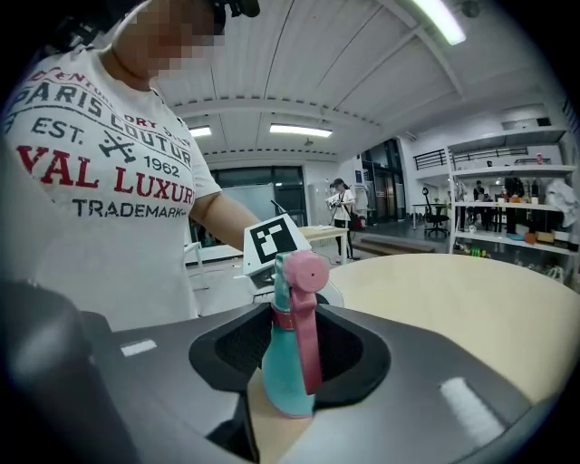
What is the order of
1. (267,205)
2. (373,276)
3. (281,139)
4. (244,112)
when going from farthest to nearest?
(267,205) → (281,139) → (244,112) → (373,276)

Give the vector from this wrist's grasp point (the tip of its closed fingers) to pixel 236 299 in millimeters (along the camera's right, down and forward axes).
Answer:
(-805, 928, 1785)

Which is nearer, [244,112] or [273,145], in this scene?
[244,112]

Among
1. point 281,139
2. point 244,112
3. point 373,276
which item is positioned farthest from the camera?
point 281,139

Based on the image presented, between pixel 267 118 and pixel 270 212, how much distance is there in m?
2.540

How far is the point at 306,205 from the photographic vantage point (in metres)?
4.229

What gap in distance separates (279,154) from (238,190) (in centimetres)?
158.2

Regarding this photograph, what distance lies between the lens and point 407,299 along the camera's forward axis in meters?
0.266

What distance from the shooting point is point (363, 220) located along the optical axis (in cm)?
421.0

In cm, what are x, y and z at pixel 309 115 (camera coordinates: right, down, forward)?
(32.5, -204.5, 189.5)

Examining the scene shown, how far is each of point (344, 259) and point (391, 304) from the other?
1496 millimetres

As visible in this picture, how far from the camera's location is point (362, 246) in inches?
120.41

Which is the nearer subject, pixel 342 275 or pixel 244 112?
pixel 342 275

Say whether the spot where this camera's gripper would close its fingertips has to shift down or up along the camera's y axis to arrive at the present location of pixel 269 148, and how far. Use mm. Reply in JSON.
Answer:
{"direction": "up", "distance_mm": 2382}

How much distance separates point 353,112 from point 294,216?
314.8 cm

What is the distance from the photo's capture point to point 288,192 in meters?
4.188

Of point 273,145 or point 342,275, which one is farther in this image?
point 273,145

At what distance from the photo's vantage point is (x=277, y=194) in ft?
13.479

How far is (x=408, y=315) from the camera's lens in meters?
0.219

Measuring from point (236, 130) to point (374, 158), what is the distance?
202.83 inches

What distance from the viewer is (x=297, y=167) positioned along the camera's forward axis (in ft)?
13.613

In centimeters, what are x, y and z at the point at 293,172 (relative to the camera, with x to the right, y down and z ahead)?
(8.5, -198.8, 414.1)

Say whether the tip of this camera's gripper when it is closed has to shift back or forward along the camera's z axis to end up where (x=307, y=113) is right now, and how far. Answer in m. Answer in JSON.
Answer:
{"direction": "forward", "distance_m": 1.741}

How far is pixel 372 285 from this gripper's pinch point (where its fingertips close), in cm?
37.5

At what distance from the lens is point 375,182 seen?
456.3 cm

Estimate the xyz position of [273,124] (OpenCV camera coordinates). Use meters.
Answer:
(-0.283, -1.810, 1.880)

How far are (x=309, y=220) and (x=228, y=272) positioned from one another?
2.742 metres
